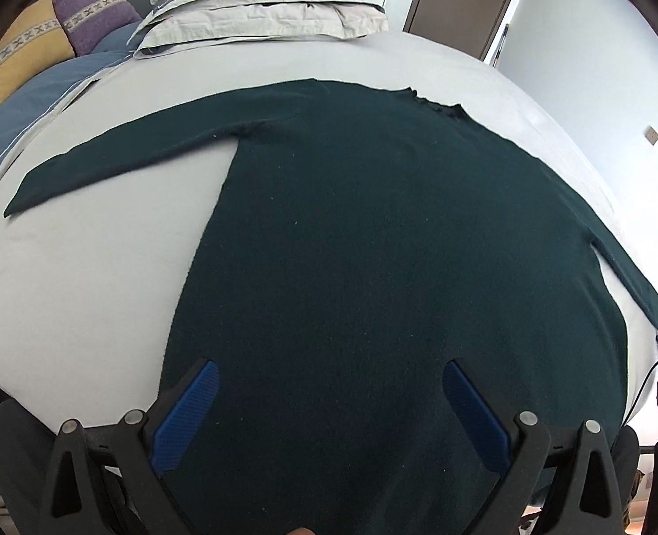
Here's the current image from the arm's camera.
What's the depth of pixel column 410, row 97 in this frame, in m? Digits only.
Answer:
0.384
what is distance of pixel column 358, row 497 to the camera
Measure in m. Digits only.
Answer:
0.115
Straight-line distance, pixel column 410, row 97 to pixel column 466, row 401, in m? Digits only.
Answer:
0.462
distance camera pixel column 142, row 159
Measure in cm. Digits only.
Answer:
22.4
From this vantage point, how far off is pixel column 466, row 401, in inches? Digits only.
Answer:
3.3
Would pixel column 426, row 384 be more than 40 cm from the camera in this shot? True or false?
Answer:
false
